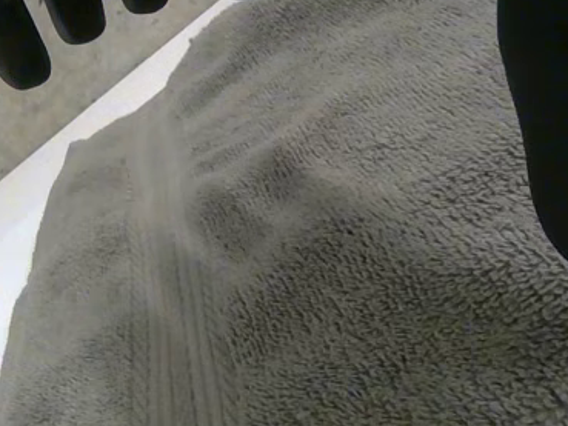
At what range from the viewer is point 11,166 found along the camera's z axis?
0.547 metres

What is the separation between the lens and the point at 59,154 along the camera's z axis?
1.606 ft

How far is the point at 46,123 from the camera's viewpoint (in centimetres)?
55.5

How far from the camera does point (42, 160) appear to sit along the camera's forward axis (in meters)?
0.506

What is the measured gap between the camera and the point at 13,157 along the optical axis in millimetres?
546

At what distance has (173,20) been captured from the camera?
23.39 inches

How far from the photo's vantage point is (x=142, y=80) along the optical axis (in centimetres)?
52.2

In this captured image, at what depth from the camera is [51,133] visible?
21.96 inches
